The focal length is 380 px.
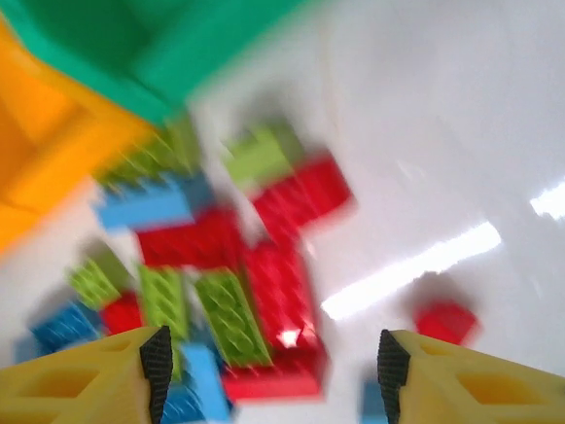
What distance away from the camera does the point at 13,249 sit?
0.305 metres

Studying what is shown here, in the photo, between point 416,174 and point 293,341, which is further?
point 293,341

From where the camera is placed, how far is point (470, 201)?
0.194 meters

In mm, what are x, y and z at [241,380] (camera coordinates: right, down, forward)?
(-26, 106, 239)

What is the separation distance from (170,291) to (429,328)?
0.530ft

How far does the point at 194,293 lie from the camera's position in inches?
9.38

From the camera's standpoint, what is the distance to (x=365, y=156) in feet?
0.662

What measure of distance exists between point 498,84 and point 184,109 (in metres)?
0.158

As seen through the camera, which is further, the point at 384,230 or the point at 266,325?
the point at 266,325

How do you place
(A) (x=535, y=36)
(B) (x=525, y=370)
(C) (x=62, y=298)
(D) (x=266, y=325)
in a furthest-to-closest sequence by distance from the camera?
(C) (x=62, y=298)
(D) (x=266, y=325)
(A) (x=535, y=36)
(B) (x=525, y=370)

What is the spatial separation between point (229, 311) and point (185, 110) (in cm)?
12.3

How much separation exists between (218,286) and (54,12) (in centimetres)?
16.0

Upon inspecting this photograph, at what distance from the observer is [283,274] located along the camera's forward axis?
0.219 meters

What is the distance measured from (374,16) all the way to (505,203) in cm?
11.1

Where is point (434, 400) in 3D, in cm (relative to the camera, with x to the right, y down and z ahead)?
(2.6, 3.3, 6.7)

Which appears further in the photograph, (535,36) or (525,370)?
(535,36)

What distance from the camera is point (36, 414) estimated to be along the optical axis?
57 mm

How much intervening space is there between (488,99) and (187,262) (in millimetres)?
182

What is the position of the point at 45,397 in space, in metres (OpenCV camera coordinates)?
(-0.039, 0.031, 0.061)

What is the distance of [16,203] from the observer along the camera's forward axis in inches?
8.93

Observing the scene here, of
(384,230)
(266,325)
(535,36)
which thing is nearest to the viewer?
(535,36)

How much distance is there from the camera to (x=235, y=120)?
21.5 cm

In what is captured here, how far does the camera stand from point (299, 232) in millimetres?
208
